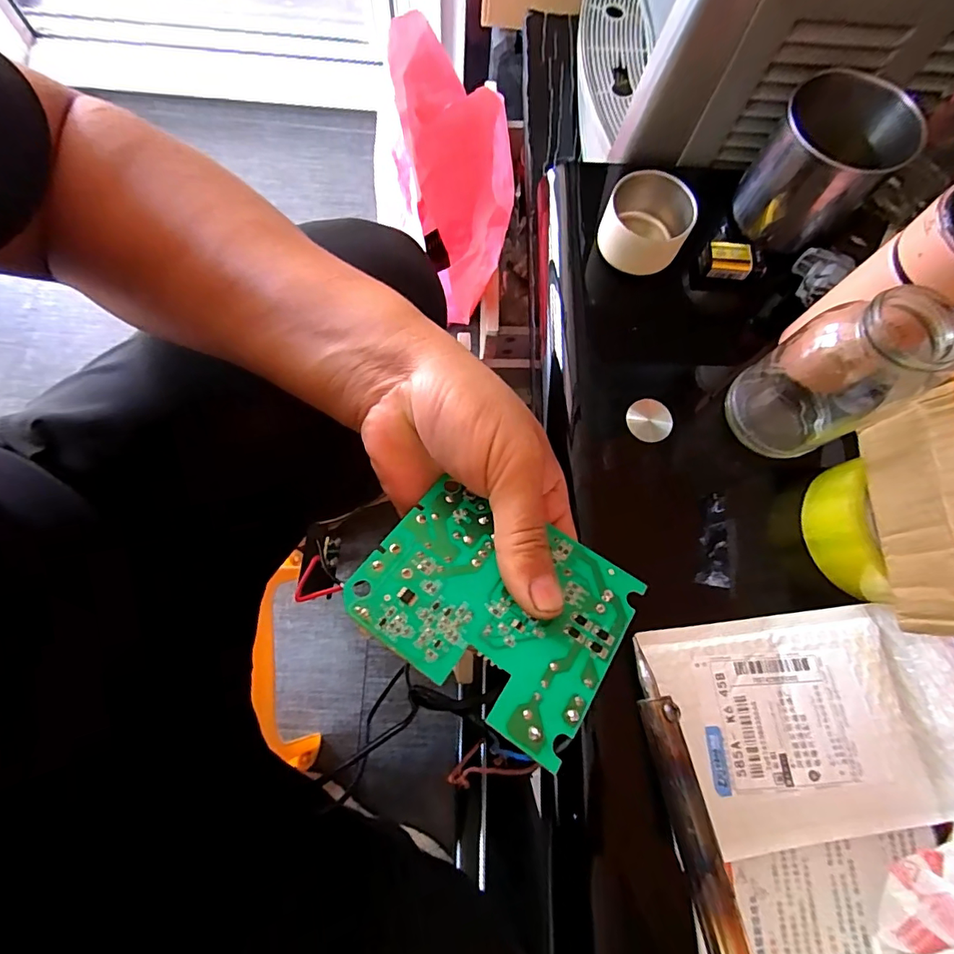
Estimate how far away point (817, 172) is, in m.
0.334
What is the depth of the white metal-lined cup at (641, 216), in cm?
38.4
